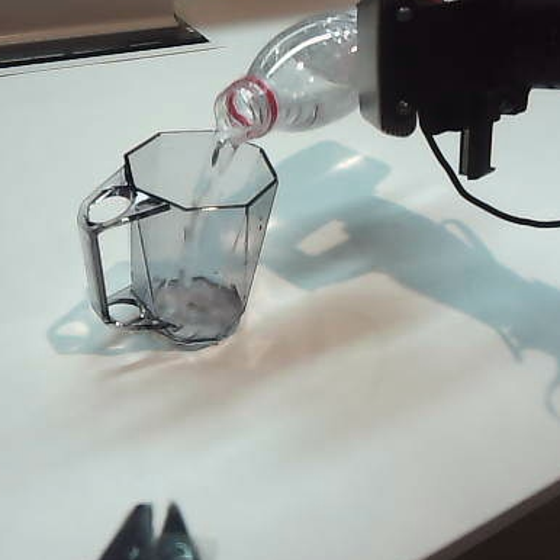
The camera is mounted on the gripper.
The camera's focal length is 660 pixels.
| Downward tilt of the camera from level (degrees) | 40 |
